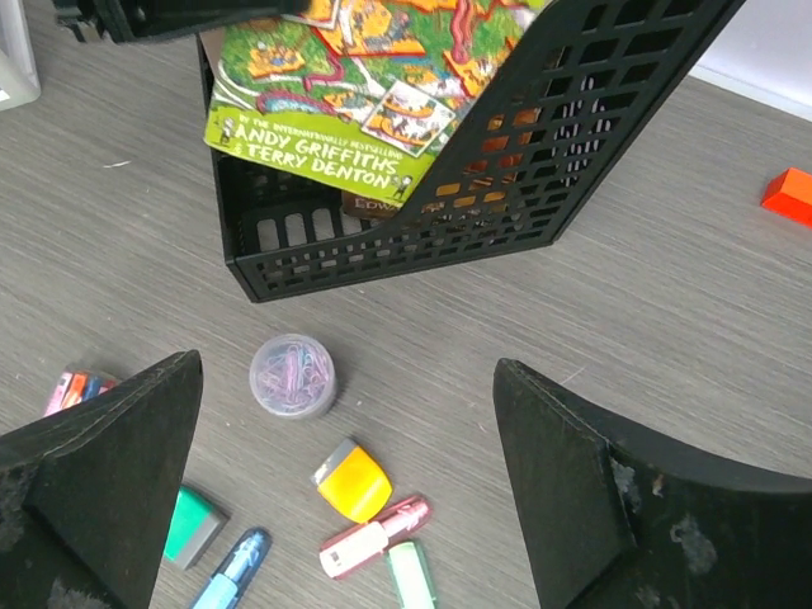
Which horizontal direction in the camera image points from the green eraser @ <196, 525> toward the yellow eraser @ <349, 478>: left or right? Right.
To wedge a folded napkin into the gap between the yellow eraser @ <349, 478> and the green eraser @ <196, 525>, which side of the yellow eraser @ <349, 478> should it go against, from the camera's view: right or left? Left.
